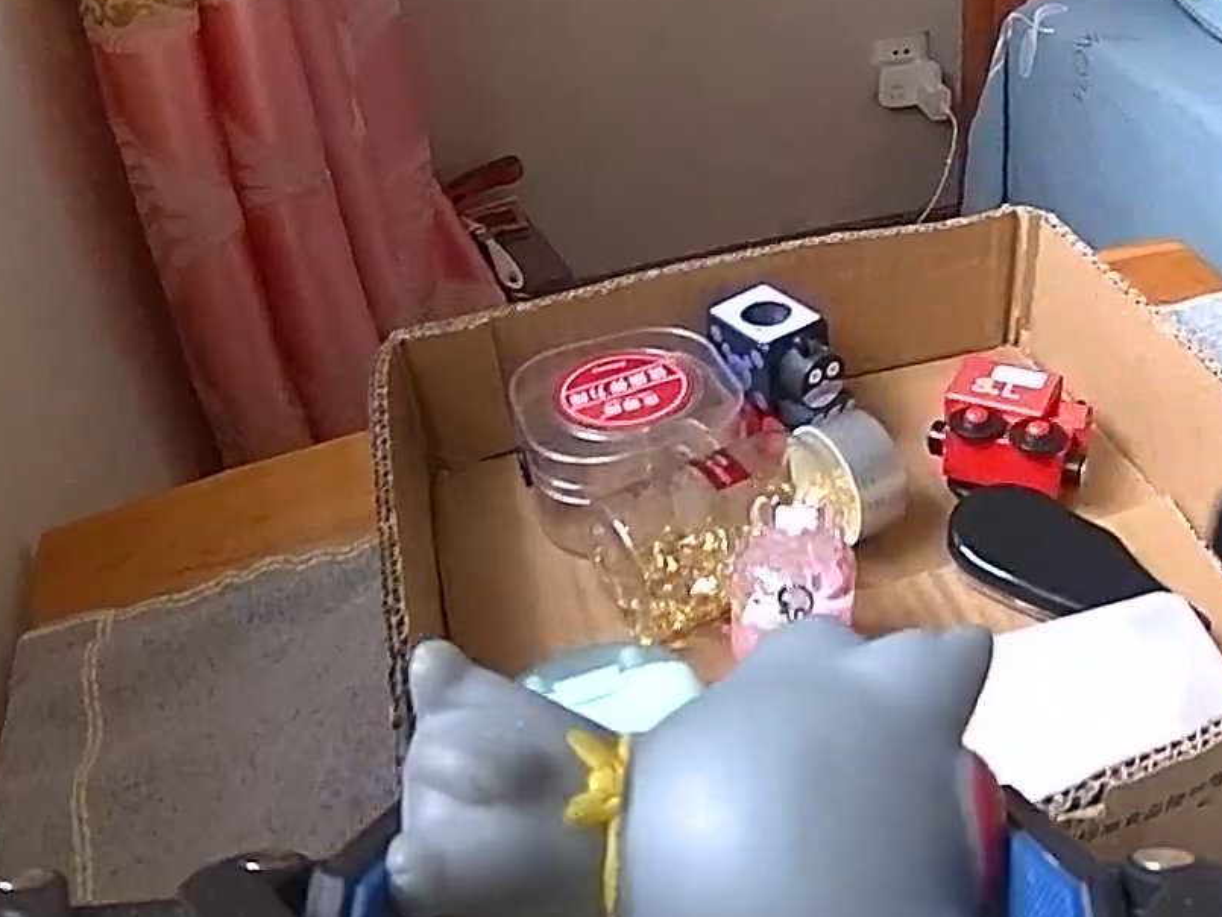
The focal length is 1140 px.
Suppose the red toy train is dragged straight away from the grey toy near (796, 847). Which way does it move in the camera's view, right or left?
right
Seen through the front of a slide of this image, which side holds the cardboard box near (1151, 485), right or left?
right
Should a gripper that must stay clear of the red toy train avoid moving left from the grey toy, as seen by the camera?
no
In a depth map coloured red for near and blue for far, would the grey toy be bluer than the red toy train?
no
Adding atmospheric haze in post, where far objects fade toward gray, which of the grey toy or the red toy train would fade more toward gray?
the red toy train
